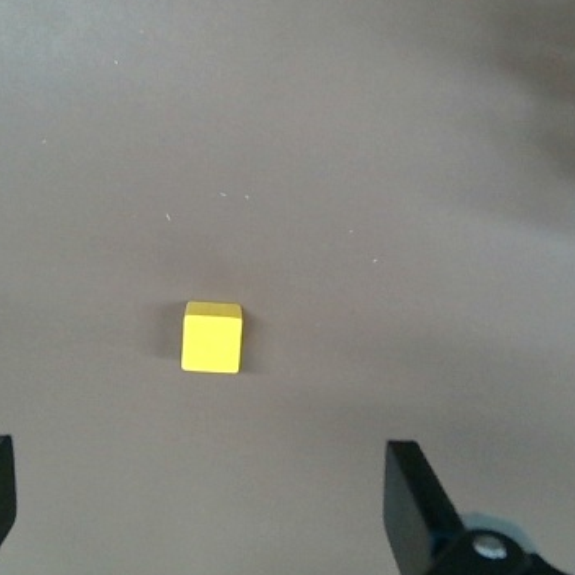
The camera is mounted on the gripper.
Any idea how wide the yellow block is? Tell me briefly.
The yellow block has a width of 0.052 metres.
